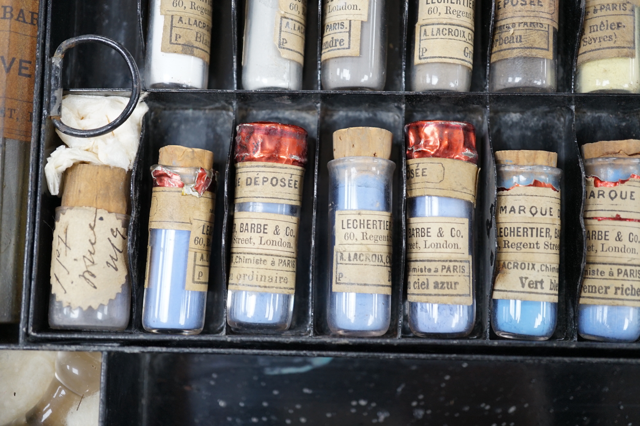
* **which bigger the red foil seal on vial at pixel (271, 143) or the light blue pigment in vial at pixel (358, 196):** the light blue pigment in vial
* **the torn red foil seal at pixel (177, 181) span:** 1.6 cm
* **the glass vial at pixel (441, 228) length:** 5.5 cm
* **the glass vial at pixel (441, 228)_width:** 1.7 cm
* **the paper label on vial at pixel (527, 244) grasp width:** 1.6 cm
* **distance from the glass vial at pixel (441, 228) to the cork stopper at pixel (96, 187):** 8.8 cm
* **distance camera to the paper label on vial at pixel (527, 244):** 17.6 cm
